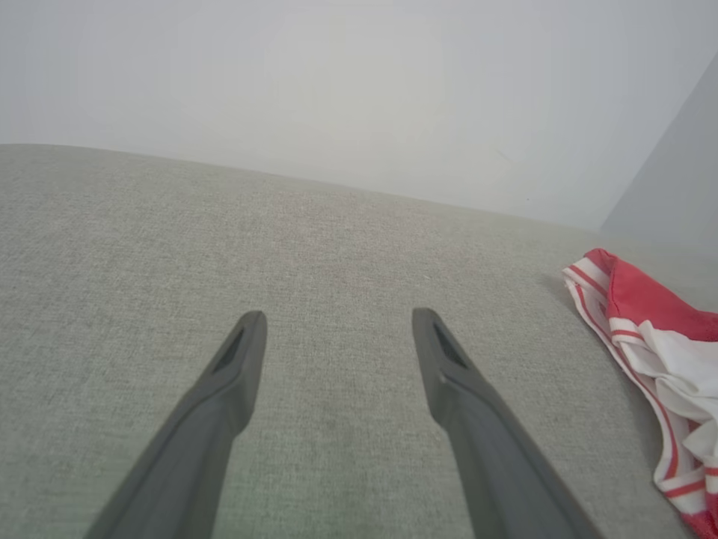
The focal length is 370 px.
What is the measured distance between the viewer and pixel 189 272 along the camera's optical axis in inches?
8.85

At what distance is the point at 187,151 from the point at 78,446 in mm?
508

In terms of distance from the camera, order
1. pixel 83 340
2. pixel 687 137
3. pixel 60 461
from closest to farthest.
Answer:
pixel 60 461 → pixel 83 340 → pixel 687 137

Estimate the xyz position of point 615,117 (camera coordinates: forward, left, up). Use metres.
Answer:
(0.580, -0.409, 0.242)

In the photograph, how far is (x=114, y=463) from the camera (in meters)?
0.138

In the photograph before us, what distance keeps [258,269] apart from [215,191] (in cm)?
12.5

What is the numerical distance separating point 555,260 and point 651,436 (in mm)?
160

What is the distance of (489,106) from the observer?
1.822ft

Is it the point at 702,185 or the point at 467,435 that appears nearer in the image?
the point at 467,435

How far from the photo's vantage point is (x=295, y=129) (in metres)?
0.549

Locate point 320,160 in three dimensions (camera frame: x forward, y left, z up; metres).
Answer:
(0.581, 0.062, 0.176)

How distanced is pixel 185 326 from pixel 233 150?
17.19 inches

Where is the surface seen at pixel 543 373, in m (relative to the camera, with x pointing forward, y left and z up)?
(0.217, -0.107, -0.060)

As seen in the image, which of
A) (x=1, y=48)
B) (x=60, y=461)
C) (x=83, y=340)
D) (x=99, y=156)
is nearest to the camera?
(x=60, y=461)

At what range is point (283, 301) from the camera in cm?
21.9

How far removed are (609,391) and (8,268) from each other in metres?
0.359

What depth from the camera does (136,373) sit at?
0.167 m

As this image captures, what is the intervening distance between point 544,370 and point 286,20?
1.643 ft

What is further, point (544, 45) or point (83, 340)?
point (544, 45)

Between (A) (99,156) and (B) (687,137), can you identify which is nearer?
(A) (99,156)

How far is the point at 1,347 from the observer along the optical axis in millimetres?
162

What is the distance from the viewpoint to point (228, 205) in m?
0.302

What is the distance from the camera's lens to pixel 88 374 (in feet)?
0.530
